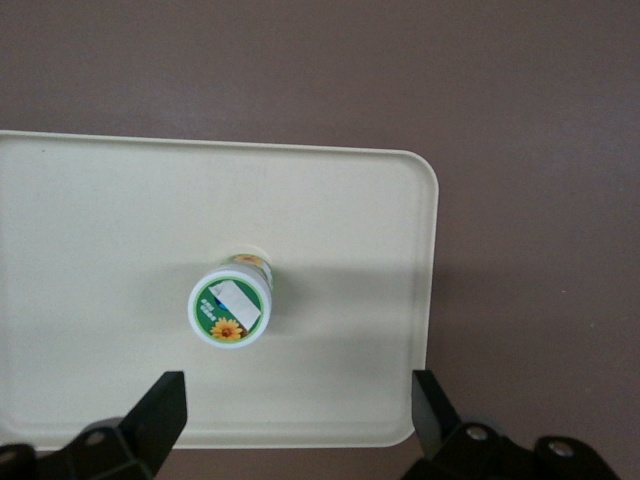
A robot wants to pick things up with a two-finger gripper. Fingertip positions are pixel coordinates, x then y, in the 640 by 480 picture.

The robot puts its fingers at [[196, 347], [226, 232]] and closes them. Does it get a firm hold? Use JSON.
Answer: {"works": true}

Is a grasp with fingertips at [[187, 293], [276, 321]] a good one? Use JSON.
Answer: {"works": true}

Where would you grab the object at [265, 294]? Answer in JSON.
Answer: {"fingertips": [[189, 272], [281, 321]]}

